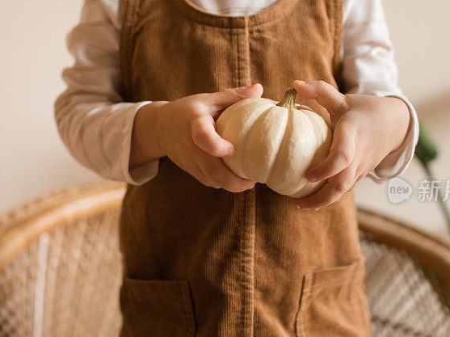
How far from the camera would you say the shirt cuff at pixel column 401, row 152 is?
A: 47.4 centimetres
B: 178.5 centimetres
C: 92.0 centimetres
A
